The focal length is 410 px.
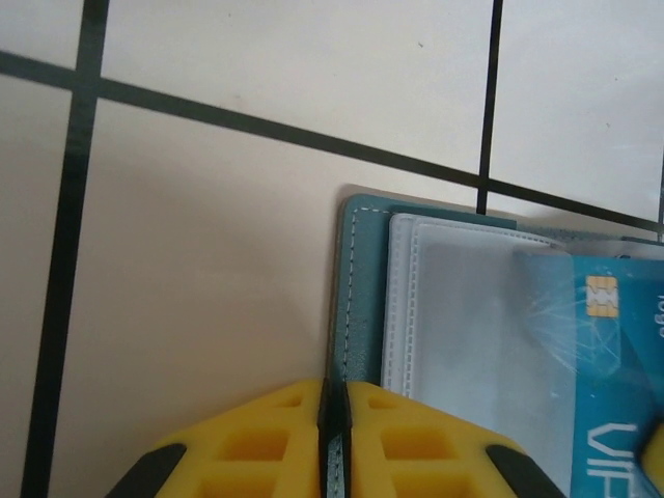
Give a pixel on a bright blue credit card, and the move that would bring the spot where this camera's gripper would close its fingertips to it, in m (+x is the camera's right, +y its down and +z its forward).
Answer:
[607,363], offset (0.074, -0.004, 0.017)

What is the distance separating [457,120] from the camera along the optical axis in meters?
0.114

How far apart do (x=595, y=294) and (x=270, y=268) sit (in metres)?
0.089

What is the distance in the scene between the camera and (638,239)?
6.04 inches

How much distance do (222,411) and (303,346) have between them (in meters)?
0.022

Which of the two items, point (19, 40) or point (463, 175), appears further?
point (463, 175)

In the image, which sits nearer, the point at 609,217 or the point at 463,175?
the point at 463,175

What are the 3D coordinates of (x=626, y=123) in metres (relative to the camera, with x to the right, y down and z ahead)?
(0.110, -0.048, 0.151)

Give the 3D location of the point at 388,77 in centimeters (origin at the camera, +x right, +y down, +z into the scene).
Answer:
(1.5, -4.4, 10.3)

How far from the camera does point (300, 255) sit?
0.093 m

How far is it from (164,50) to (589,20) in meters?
0.143

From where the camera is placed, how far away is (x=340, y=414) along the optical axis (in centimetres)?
9.2

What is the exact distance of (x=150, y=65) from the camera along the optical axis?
7.8cm

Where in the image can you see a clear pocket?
[457, 311]

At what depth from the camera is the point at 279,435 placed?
0.227 ft

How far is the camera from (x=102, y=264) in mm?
75

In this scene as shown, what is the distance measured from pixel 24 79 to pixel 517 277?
116mm

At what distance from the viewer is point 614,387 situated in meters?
0.110

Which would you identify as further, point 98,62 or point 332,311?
point 332,311
